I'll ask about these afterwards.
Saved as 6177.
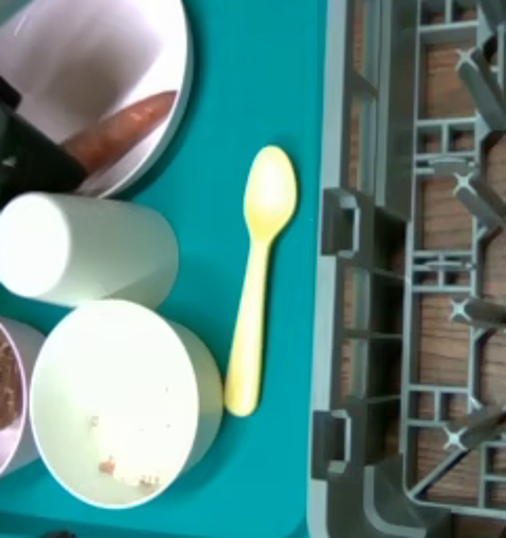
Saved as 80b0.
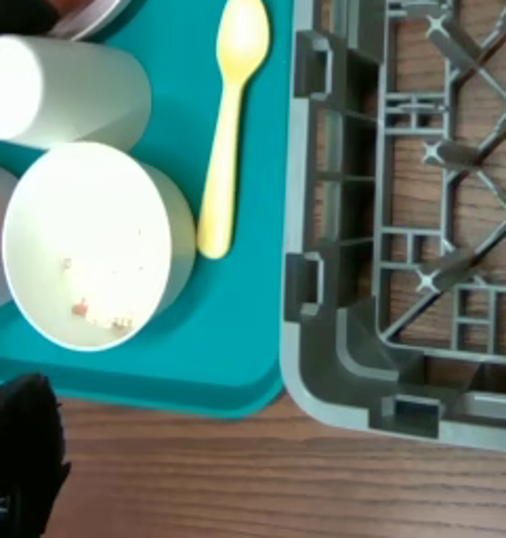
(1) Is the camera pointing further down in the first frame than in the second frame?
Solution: No.
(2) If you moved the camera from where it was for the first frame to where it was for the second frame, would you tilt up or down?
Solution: Down.
